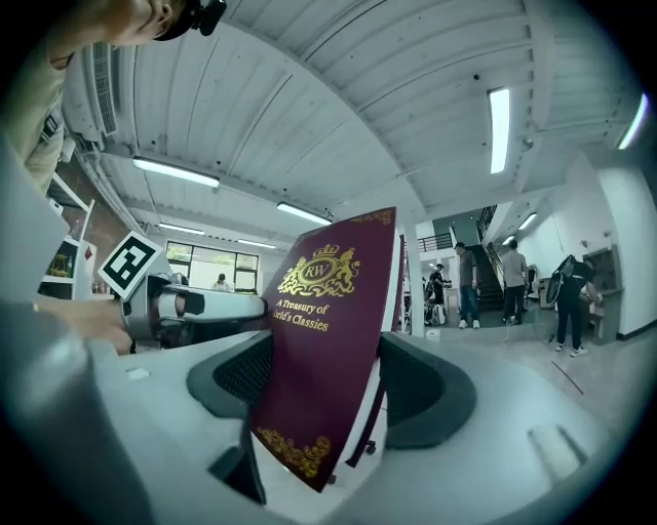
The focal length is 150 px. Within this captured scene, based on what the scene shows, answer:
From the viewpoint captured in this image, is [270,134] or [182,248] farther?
[182,248]

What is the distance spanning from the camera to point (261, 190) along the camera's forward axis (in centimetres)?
252.4

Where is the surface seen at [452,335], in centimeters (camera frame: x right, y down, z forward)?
(252.8, 157.9, 234.3)

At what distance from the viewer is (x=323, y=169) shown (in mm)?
2183

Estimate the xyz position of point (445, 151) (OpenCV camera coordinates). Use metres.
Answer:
(1.650, -1.436, 1.550)

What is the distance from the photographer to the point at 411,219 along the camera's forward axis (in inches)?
129.40

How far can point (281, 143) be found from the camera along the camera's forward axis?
65.97 inches

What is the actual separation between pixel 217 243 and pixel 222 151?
455.7 centimetres

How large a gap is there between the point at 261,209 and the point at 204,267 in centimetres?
388.4

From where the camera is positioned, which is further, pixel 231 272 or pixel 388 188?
pixel 231 272

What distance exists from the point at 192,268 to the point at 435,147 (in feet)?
24.459

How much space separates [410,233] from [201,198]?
185.79 inches

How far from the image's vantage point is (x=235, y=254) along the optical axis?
588.3 centimetres

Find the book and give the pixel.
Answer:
(330, 338)

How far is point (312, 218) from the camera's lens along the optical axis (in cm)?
299.1

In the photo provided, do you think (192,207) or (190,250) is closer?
(192,207)

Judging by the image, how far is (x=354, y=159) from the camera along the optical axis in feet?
6.400

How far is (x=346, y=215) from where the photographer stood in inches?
145.40
